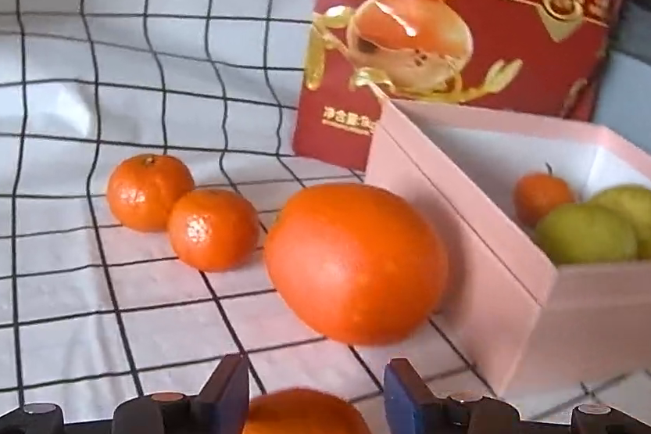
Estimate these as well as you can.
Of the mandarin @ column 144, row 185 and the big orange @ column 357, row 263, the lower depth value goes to the big orange.
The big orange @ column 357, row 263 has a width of 77mm.
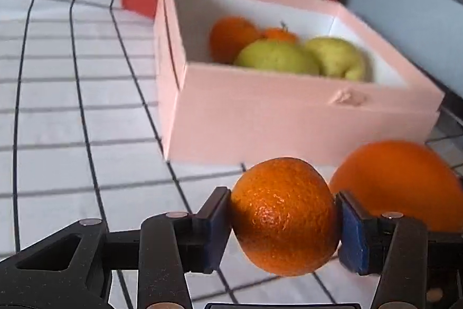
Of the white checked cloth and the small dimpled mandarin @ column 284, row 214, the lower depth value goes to the small dimpled mandarin.
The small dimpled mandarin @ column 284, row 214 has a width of 36mm.
